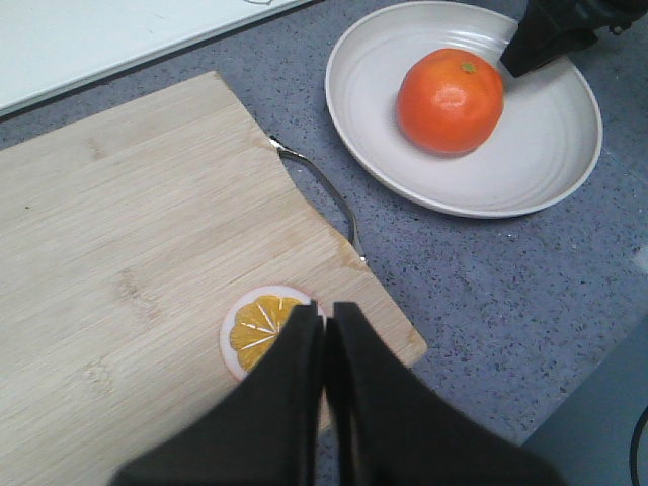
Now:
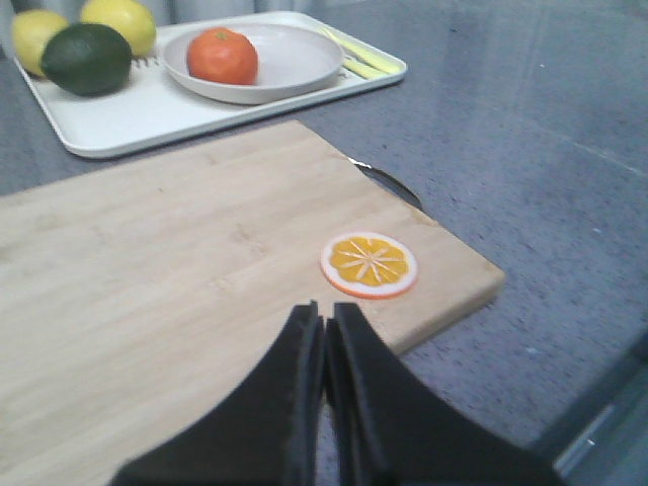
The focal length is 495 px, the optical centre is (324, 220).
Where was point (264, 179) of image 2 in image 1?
[163, 187]
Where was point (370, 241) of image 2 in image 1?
[282, 302]
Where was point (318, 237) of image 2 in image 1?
[222, 291]
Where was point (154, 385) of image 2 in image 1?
out of view
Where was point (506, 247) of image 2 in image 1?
[444, 286]
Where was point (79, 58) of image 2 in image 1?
out of view
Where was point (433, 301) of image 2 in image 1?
hidden
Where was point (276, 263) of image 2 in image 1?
[167, 337]
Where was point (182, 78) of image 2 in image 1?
out of view
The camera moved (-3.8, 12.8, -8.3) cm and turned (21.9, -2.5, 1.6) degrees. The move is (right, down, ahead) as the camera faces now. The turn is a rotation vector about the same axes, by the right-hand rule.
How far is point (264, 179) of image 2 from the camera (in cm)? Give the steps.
Same point in image 1: (163, 187)
Lens distortion: small
Corrected for the turn = (163, 187) rotated by (-21.9, 2.5, -1.6) degrees = (181, 385)
Disparity in y = 385 - 179 = 206 px
Pixels from centre = 385 - 220 = 165 px
Depth = (focal length * move down - pixels from centre * move ahead) / disparity = (495 * 12.8 - 165 * (-8.3)) / 206 = (6336 - (-1369.5)) / 206 = 7705.5 / 206 = 37.4 cm
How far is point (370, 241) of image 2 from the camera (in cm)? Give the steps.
Same point in image 1: (282, 302)
Lens distortion: small
Corrected for the turn = (282, 302) rotated by (-21.9, 2.5, -1.6) degrees = (305, 522)
Disparity in y = 522 - 241 = 281 px
Pixels from centre = 522 - 220 = 302 px
Depth = (focal length * move down - pixels from centre * move ahead) / disparity = (495 * 12.8 - 302 * (-8.3)) / 281 = (6336 - (-2506.6)) / 281 = 8842.6 / 281 = 31.5 cm
